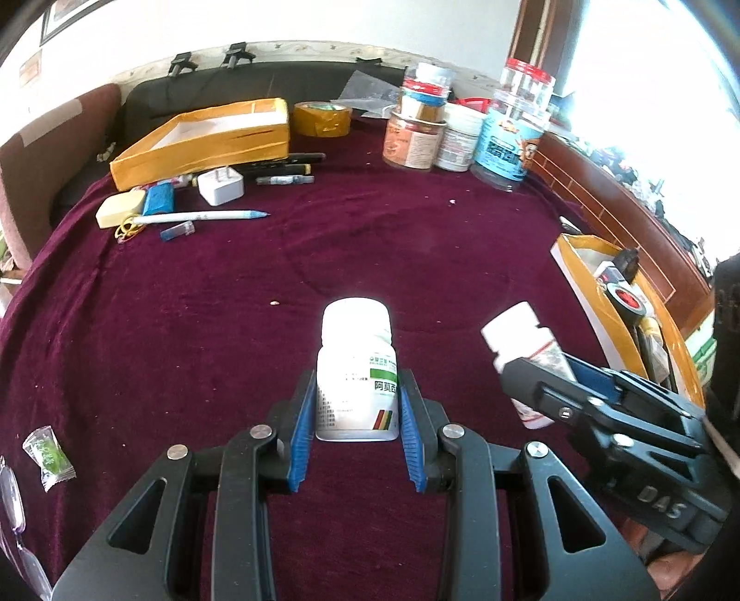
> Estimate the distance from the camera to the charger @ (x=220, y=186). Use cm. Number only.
24.7
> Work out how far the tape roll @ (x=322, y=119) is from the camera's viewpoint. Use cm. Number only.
40.8
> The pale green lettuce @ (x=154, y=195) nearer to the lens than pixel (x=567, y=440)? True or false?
pale green lettuce not found
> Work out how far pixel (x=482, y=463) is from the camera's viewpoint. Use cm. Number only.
6.2
